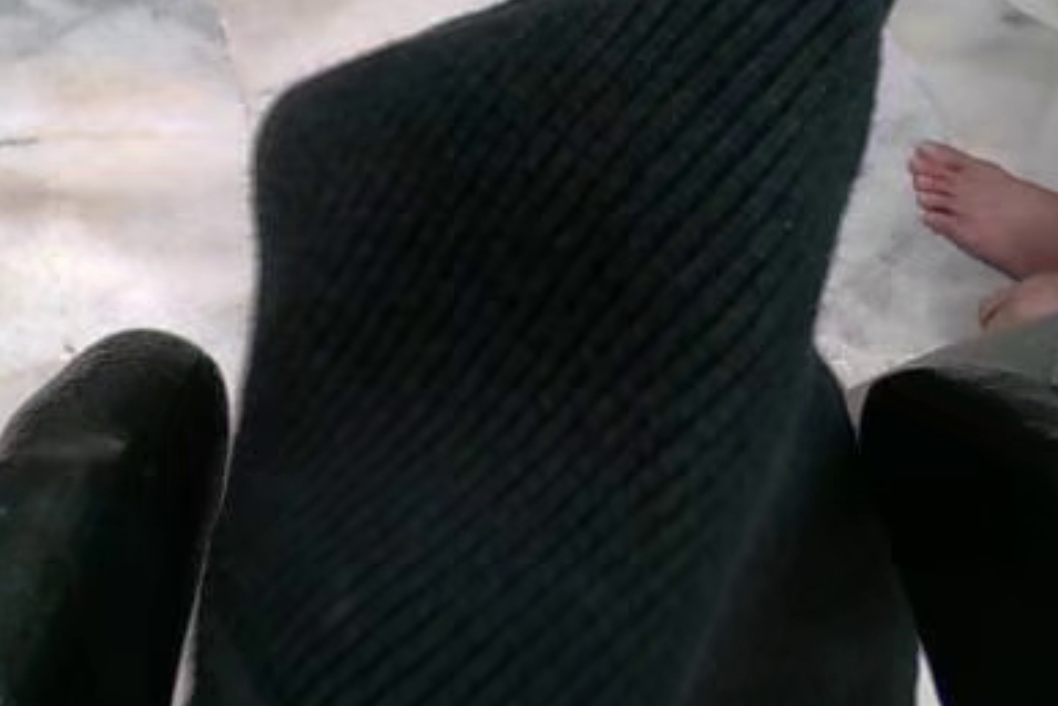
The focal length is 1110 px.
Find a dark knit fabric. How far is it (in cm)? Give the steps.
Location: (548, 220)
Edge pixels: (245, 407), (765, 497)
Span in pixels = √((765 - 245)² + (497 - 407)²) = 528 px
Physical span ≈ 3.2 cm
Depth = focal length · physical span / span in pixels = 1110 · 3.2 / 528 = 6.7 cm
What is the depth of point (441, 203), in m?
0.064
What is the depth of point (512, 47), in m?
0.063
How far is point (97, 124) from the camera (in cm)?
91.1
